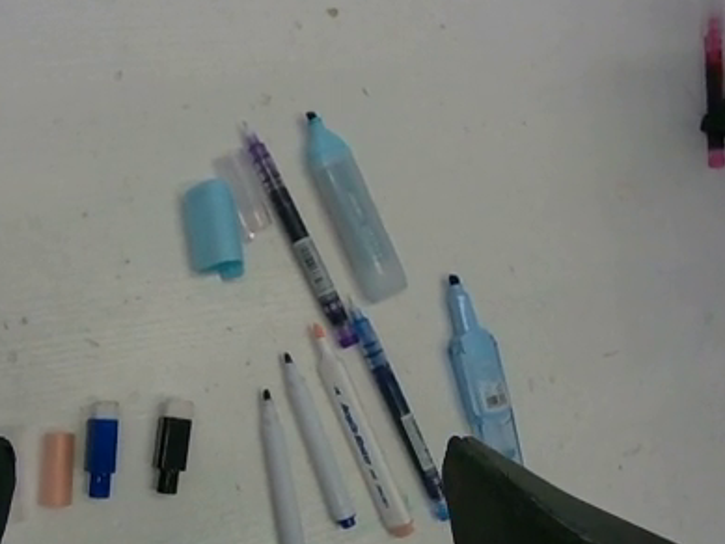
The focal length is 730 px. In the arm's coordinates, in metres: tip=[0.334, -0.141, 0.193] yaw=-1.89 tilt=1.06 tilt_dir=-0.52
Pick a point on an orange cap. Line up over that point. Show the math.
Orange cap: pixel (56, 466)
Going straight down, the gripper lands at: (116, 455)
Gap right in the image ≈ -0.023 m
Gap up in the image ≈ -0.006 m
Image right, in the arm's axes = (cos(yaw), sin(yaw)) = (cos(-1.89), sin(-1.89)) = (-0.314, -0.949)
Image up, in the arm's axes = (-sin(yaw), cos(yaw)) = (0.949, -0.314)
Move = gap right * image right + gap up * image up = -0.023 * (-0.314, -0.949) + (-0.006) * (0.949, -0.314) = (0.002, 0.024) m
New position = tip + move = (0.334, -0.141) + (0.002, 0.024) = (0.336, -0.117) m
Distance to move = sqrt(0.002^2 + 0.024^2) = 0.024 m
Already lined up (within 0.02 m)? 0.024 >= 0.02, so no
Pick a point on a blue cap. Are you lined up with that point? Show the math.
Blue cap: pixel (211, 209)
Going straight down, the gripper lands at: (116, 455)
Gap right in the image ≈ 0.036 m
Gap up in the image ≈ 0.110 m
Image right, in the arm's axes = (cos(yaw), sin(yaw)) = (cos(-1.89), sin(-1.89)) = (-0.314, -0.949)
Image up, in the arm's axes = (-sin(yaw), cos(yaw)) = (0.949, -0.314)
Move = gap right * image right + gap up * image up = 0.036 * (-0.314, -0.949) + 0.110 * (0.949, -0.314) = (0.093, -0.069) m
New position = tip + move = (0.334, -0.141) + (0.093, -0.069) = (0.427, -0.210) m
Distance to move = sqrt(0.093^2 + (-0.069)^2) = 0.116 m
Lined up (within 0.02 m)? 0.116 >= 0.02, so no
